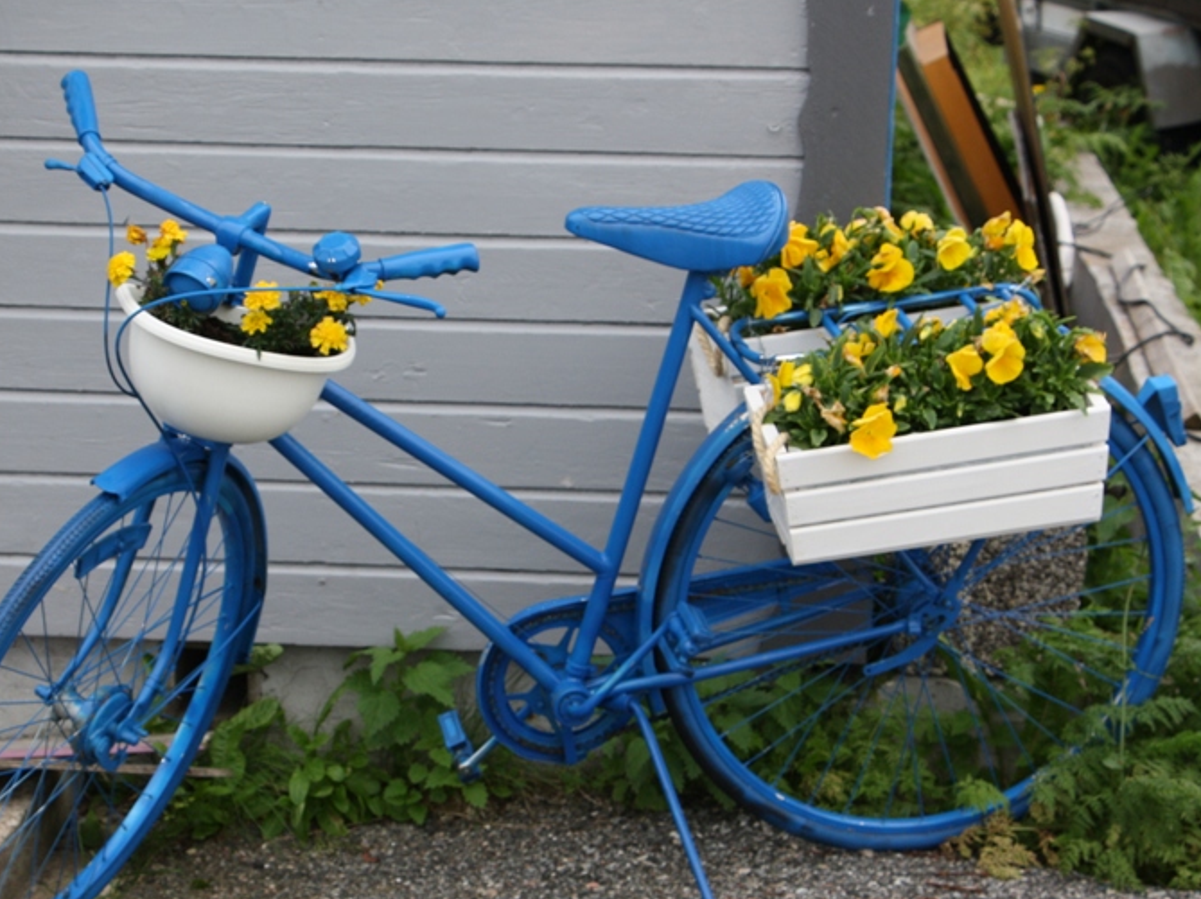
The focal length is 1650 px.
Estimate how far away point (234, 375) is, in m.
2.60
